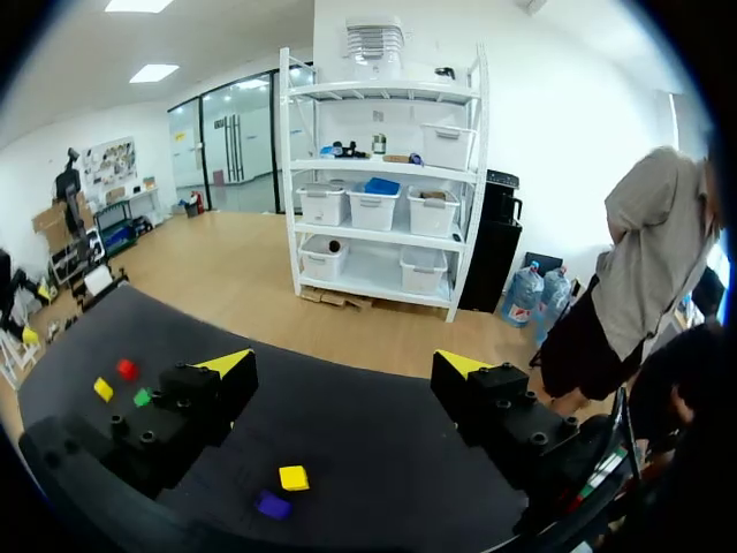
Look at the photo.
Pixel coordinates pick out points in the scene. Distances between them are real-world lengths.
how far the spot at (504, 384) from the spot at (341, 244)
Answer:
approximately 1.50 meters
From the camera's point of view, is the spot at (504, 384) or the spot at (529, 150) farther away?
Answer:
the spot at (529, 150)
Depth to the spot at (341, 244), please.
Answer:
approximately 1.54 meters
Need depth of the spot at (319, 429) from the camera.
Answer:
approximately 0.30 meters
